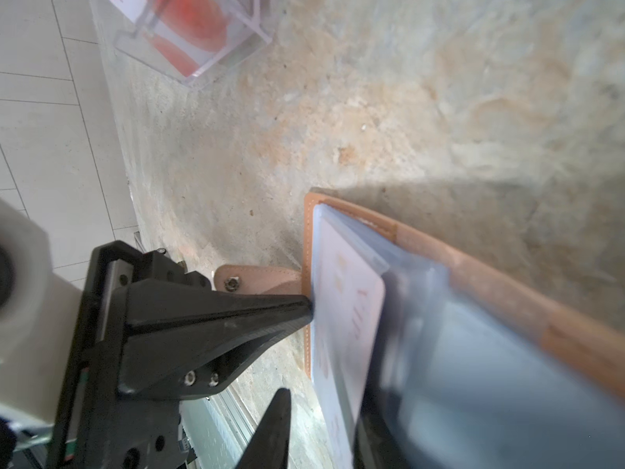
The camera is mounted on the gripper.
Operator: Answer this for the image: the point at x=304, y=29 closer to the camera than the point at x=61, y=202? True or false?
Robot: True
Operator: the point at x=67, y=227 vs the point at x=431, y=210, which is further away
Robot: The point at x=67, y=227
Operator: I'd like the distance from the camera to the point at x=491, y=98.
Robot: 6.7 cm
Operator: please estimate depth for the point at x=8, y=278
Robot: 7.9 cm
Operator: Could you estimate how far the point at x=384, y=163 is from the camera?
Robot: 9.4 cm
